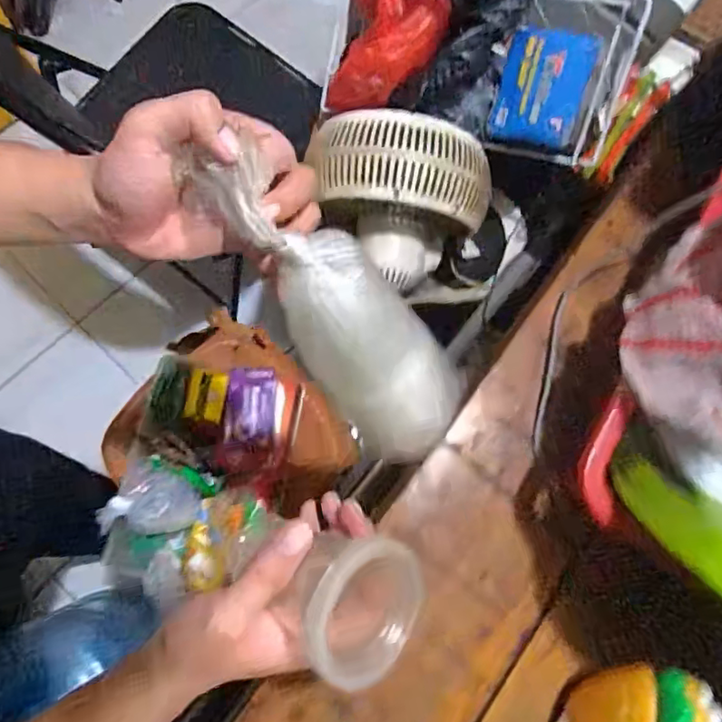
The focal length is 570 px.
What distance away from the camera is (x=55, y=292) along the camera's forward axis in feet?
4.592

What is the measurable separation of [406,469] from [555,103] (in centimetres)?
44.7

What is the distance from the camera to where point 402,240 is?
2.354 feet

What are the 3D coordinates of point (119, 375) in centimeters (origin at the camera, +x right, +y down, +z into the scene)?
(-59.3, 3.5, 140.3)

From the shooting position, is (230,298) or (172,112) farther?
(230,298)

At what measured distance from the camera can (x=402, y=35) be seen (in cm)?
59.9

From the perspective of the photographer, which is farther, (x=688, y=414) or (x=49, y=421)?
(x=49, y=421)

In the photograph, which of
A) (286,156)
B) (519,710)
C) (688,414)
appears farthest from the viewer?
(519,710)

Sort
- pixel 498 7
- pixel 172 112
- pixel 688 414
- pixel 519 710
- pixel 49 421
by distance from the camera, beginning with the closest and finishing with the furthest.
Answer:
1. pixel 172 112
2. pixel 688 414
3. pixel 519 710
4. pixel 498 7
5. pixel 49 421

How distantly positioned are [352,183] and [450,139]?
0.121 meters

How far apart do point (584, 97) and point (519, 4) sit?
0.119m

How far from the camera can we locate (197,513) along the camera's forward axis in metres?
0.700

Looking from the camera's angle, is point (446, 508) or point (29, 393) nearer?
point (446, 508)

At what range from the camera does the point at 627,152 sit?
67.0cm

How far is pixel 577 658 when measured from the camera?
0.445 meters

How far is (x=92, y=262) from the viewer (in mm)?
1392

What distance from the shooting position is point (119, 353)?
1.408 metres

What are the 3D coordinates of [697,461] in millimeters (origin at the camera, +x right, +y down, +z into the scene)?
(190, 56, 325)

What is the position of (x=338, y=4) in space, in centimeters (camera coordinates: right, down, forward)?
(-7.0, -112.2, 179.8)

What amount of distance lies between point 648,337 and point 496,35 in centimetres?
39.8

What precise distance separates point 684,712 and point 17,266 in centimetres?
152.3

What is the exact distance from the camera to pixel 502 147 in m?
0.682

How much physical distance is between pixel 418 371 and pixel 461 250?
1.589ft
